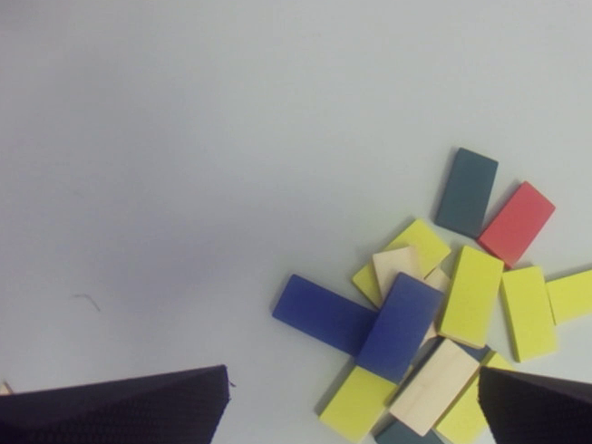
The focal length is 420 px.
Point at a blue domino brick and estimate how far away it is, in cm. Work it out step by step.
Location: (312, 310)
Edges: (313, 337), (334, 293)
Apparent size = sqrt((334 - 313)^2 + (337 - 293)^2) = 49 px
Physical size ≈ 2.1 cm
Depth = focal length * physical size / apparent size = 420 * 2.1 / 49 = 18.0 cm
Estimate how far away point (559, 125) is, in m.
0.203
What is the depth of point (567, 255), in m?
0.188
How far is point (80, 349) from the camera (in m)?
0.177
